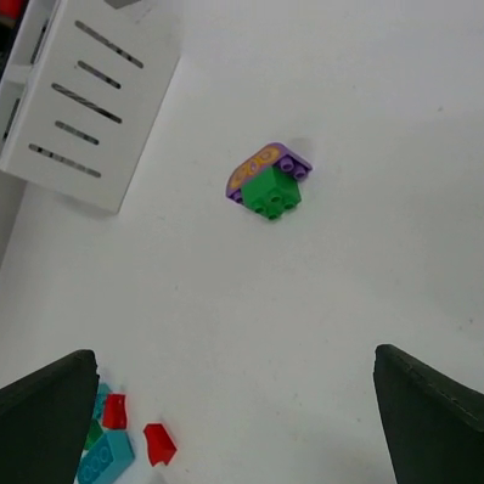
Input: To push the small teal brick at (110,456) away from the green brick at (271,193), should I put my hand on the right or left side of the small teal brick at (110,456), as seen from the camera?
Output: right
Input: If you extend the line from the green brick at (271,193) through the small teal brick at (110,456) beyond the small teal brick at (110,456), does it keep heading right or left horizontally?
Output: left
